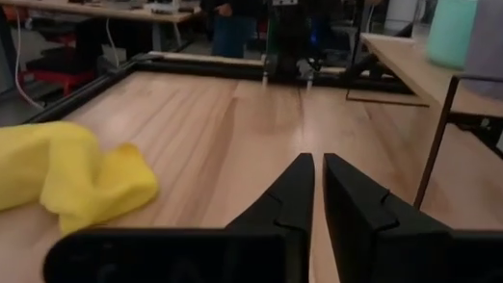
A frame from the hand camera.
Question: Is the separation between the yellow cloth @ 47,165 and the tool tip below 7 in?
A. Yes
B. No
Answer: B

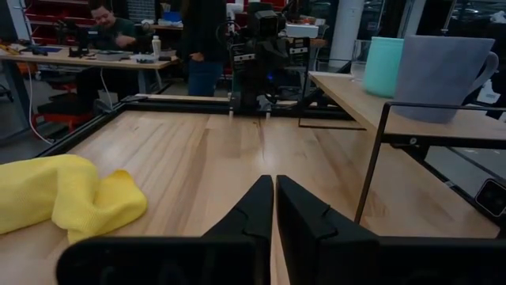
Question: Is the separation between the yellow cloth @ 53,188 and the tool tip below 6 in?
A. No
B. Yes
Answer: A

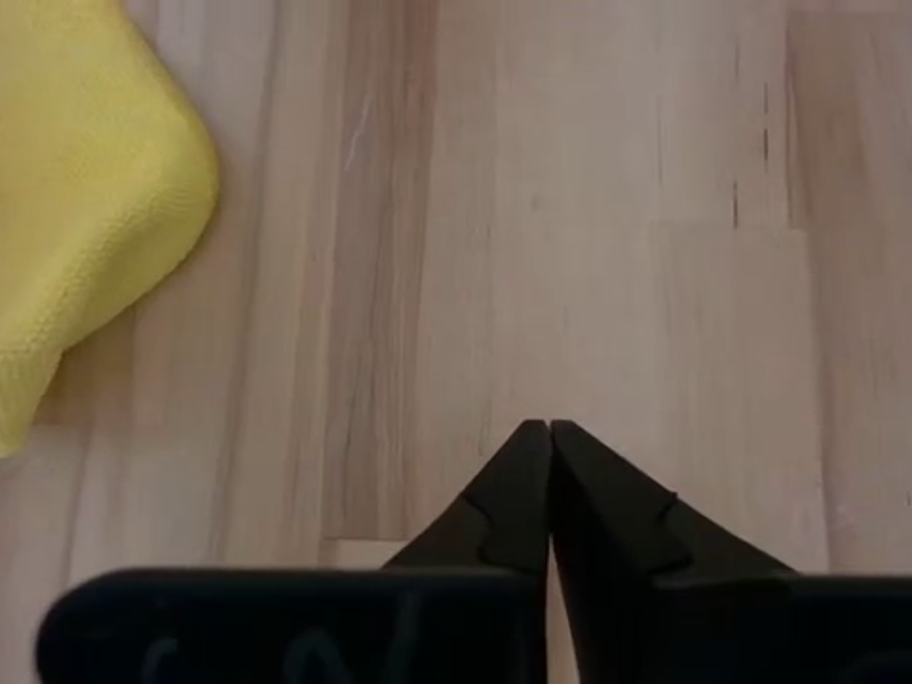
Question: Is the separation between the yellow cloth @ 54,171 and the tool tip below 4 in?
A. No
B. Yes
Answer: A

